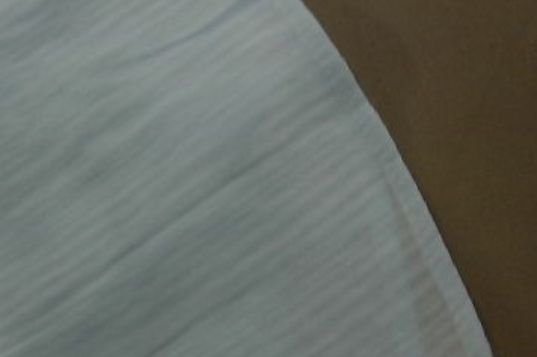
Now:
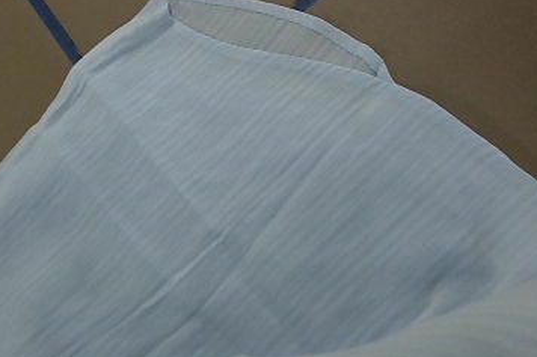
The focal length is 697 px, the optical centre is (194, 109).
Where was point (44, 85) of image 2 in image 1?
out of view
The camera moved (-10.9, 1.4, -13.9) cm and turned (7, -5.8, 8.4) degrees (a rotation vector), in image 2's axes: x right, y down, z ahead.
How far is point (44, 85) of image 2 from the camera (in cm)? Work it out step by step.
Match in image 1: out of view, so can't triangulate
Depth ~ 49.9 cm
